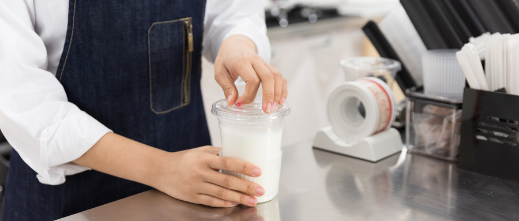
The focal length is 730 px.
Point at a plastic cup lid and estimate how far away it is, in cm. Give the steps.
Position in the image: (248, 111)
Edges: (211, 109), (289, 112)
Span in the image = sqrt((289 - 211)^2 + (112 - 109)^2) = 78 px
True span ≈ 9.6 cm
Depth = focal length * true span / span in the image = 730 * 9.6 / 78 = 89.8 cm
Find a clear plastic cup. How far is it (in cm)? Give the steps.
Position in the image: (254, 140)
Edges: (225, 100), (275, 194)
Span in the image = sqrt((275 - 225)^2 + (194 - 100)^2) = 106 px
True span ≈ 13.2 cm
Depth = focal length * true span / span in the image = 730 * 13.2 / 106 = 90.9 cm
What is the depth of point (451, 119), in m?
1.08
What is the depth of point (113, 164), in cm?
94.9
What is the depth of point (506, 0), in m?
1.06
